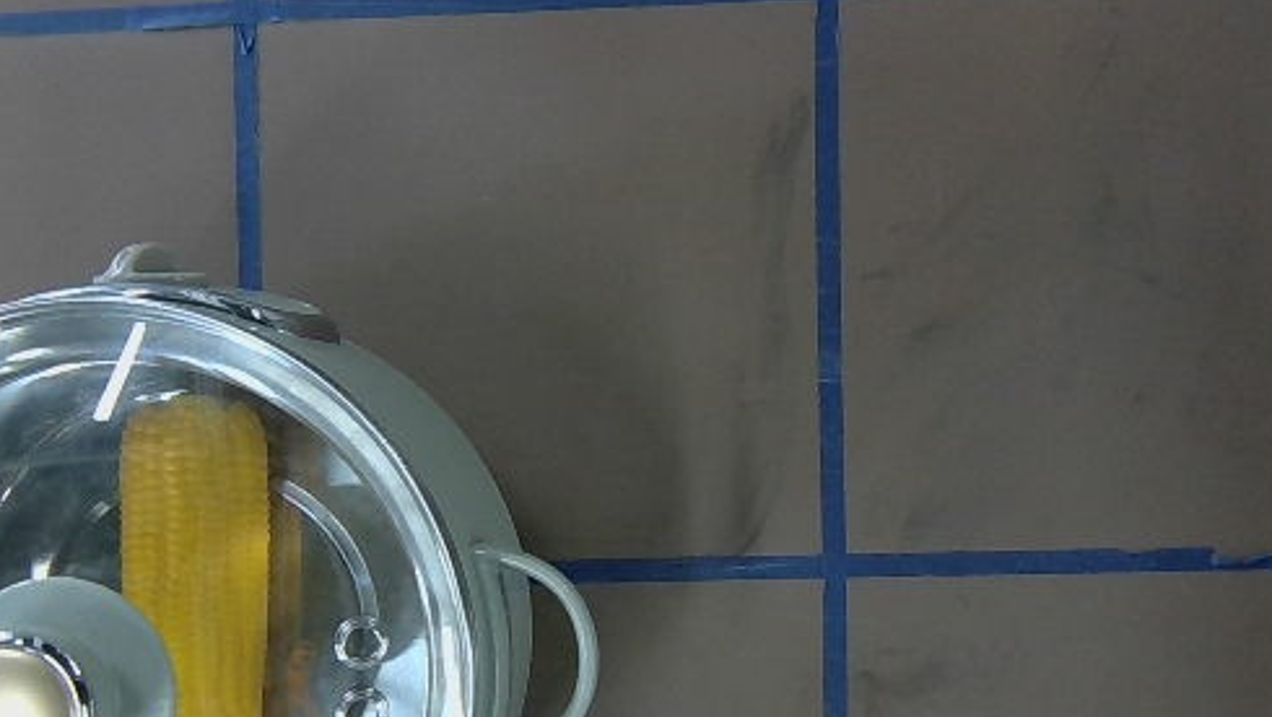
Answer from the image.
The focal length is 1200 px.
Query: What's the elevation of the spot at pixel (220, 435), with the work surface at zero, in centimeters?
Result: 8.9 cm
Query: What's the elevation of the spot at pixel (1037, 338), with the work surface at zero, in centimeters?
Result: 0.0 cm
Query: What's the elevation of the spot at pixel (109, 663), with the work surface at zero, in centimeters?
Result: 17.2 cm
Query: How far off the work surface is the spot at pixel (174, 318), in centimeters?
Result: 13.0 cm
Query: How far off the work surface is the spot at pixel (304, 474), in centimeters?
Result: 7.0 cm
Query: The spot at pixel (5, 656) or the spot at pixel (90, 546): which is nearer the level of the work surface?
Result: The spot at pixel (90, 546)
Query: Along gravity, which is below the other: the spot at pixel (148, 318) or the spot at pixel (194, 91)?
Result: The spot at pixel (194, 91)
